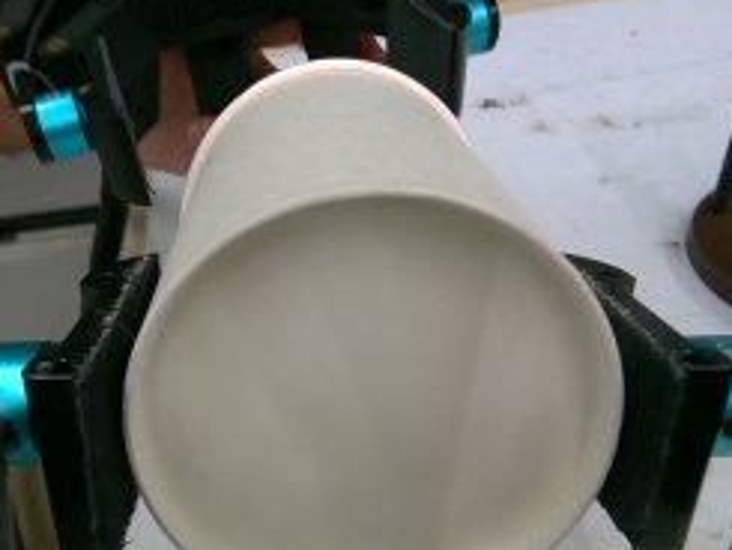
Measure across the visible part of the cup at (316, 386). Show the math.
Actual size ≈ 5.8 cm
Opposite edges: (156, 515), (527, 218)
Size in the image = √((527 − 156)² + (515 − 218)²) = 475 px
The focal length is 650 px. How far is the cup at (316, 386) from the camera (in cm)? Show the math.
Distance = focal length × actual size ÷ size in the image = 650 × 5.8 ÷ 475 = 7.9 cm
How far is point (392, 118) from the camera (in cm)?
9.3
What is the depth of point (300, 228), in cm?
7.1
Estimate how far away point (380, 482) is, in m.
0.08
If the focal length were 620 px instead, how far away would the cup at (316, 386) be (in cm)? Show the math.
Distance = focal length × actual size ÷ size in the image = 620 × 5.8 ÷ 475 = 7.6 cm
